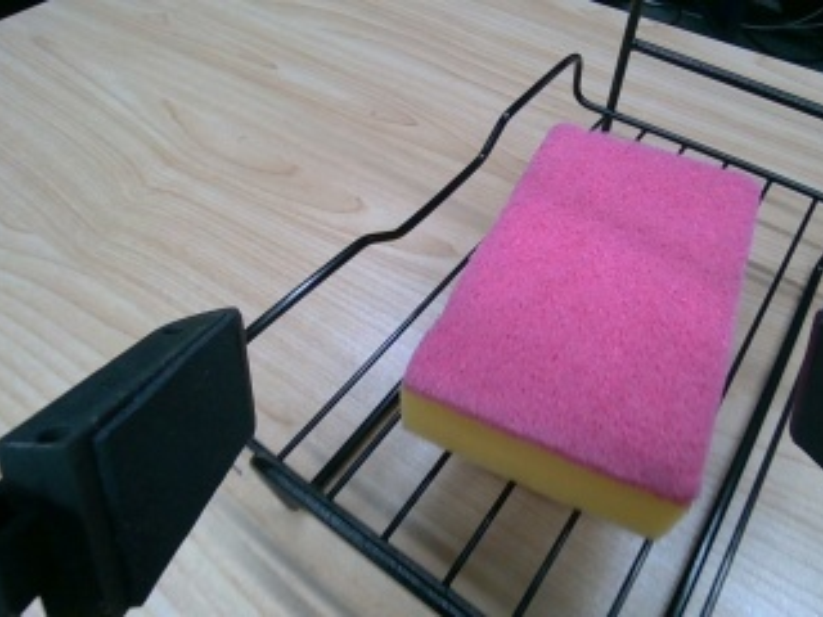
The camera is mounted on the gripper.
The width across the sponge located at (564, 379) works out to 67 millimeters.
The rack located at (289, 476) is at a depth of 134 millimeters.
